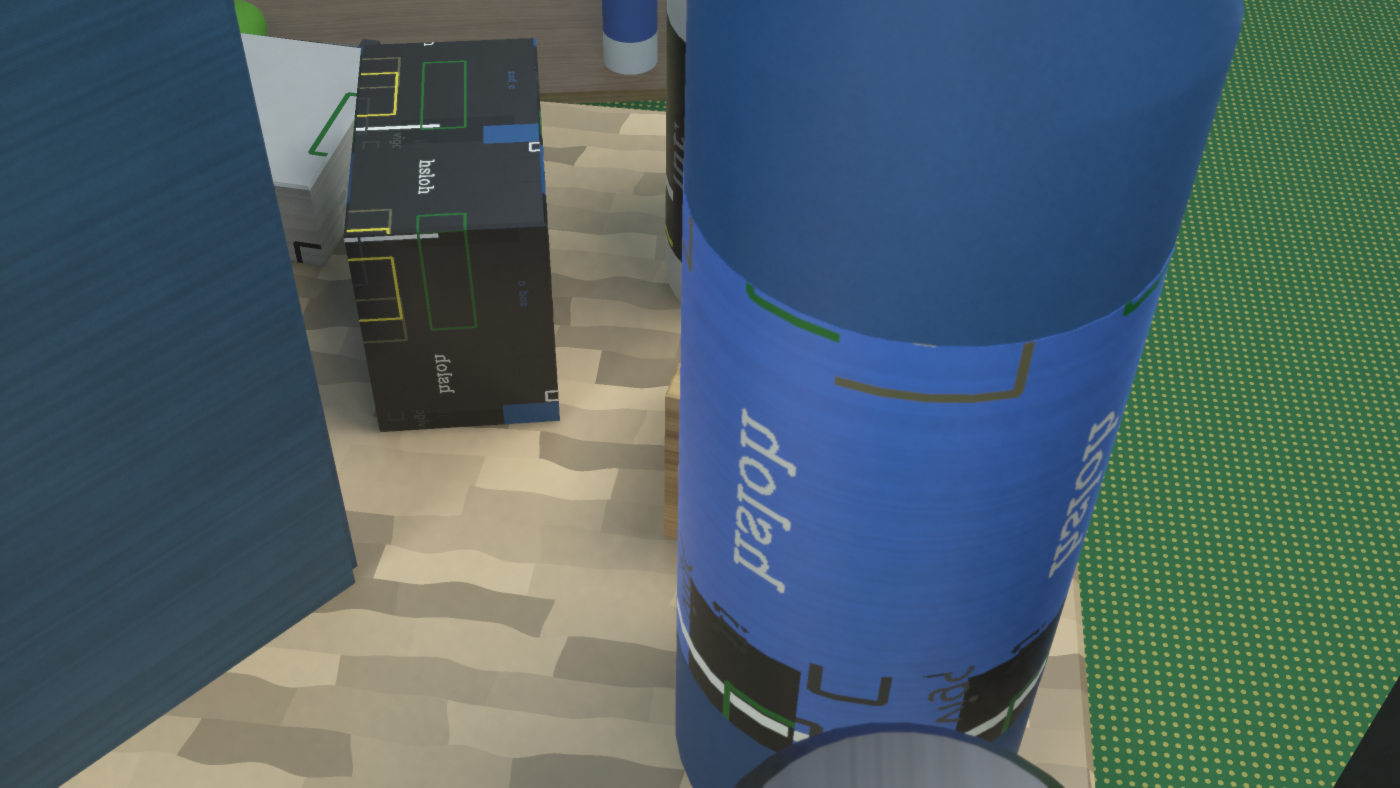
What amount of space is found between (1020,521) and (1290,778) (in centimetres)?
94.2

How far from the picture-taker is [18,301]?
255 millimetres

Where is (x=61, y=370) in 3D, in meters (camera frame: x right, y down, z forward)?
(-0.113, -0.004, 0.268)

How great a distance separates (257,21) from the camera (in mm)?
1649

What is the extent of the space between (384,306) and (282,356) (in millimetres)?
64

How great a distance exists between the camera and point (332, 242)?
0.450 meters

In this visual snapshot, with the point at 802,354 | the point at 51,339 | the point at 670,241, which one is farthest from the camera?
the point at 670,241

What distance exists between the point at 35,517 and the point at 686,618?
0.404 ft

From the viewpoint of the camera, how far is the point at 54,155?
0.805ft

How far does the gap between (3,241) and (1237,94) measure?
5.368 ft

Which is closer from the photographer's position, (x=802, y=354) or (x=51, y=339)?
(x=802, y=354)

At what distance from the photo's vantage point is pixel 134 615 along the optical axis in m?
0.314

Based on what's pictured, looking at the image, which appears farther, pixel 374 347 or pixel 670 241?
pixel 670 241

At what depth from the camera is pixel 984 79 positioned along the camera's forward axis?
0.180 meters

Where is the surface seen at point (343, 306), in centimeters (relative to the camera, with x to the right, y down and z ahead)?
(-10.3, -2.5, 43.6)

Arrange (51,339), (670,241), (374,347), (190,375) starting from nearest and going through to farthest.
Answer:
(51,339)
(190,375)
(374,347)
(670,241)

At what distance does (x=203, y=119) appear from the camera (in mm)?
263

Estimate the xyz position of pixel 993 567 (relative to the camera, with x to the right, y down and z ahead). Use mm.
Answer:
(47, 28, 244)

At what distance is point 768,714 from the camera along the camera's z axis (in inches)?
11.05

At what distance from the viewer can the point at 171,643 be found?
1.072 ft

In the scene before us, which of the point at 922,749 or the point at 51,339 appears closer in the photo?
the point at 922,749

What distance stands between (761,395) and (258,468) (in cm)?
13.8

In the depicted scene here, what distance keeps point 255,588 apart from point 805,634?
142 millimetres
